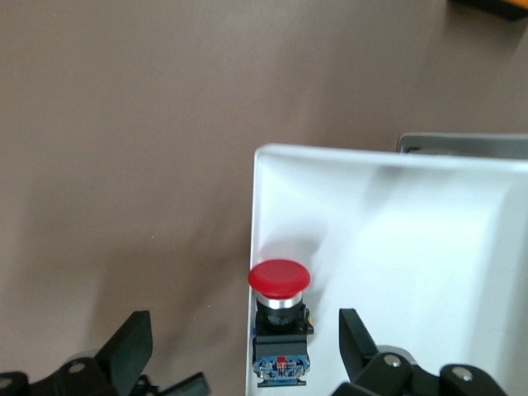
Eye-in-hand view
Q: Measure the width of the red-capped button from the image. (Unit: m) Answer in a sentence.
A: A gripper closing on the red-capped button needs an opening of about 0.039 meters.
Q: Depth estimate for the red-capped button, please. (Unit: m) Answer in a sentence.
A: From the look of it, the red-capped button is 0.200 meters from the camera.
